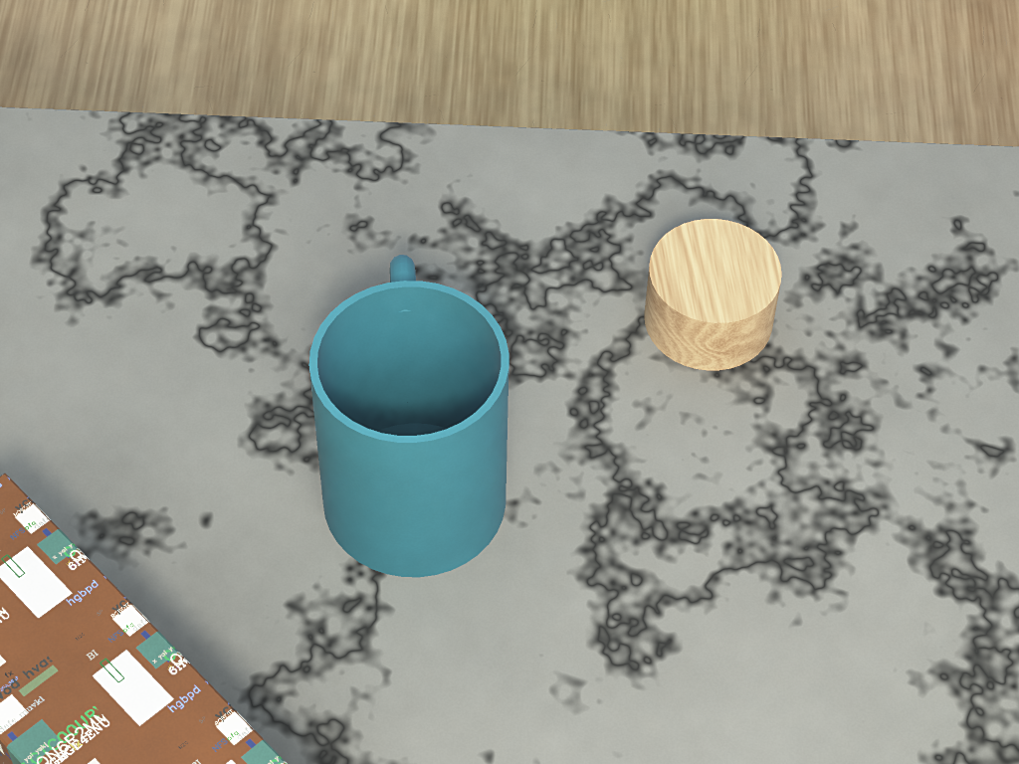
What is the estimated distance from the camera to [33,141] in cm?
102.8

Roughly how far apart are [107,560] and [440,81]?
45.82 inches

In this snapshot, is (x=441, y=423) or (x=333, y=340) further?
(x=441, y=423)

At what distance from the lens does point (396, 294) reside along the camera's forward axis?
2.837ft

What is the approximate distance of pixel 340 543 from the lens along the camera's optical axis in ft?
2.97

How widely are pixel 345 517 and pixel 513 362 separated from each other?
11.9 cm

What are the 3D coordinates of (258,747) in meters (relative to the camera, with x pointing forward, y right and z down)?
(0.753, -0.084, 0.122)

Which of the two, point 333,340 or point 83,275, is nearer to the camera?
point 333,340

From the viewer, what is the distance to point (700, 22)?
80.97 inches

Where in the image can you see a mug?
(411, 387)

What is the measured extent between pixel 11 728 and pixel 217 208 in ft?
1.05

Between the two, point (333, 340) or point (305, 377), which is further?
point (305, 377)

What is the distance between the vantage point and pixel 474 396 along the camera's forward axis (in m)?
0.90

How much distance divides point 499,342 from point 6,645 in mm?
211

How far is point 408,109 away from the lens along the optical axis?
1.99 metres

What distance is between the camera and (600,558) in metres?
0.91

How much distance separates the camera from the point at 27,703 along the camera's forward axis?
76.1cm

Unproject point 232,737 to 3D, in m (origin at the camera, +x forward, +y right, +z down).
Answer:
(0.755, -0.092, 0.119)
